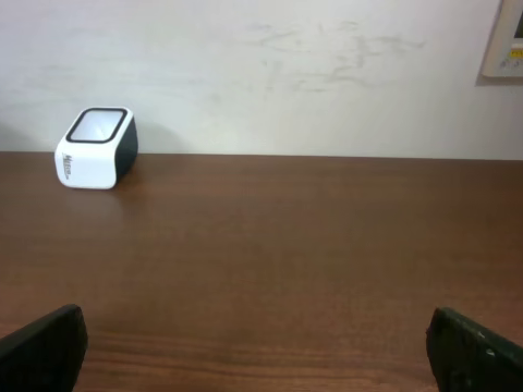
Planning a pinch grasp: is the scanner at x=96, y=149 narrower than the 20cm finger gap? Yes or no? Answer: yes
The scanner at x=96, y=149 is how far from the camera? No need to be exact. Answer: ~49cm
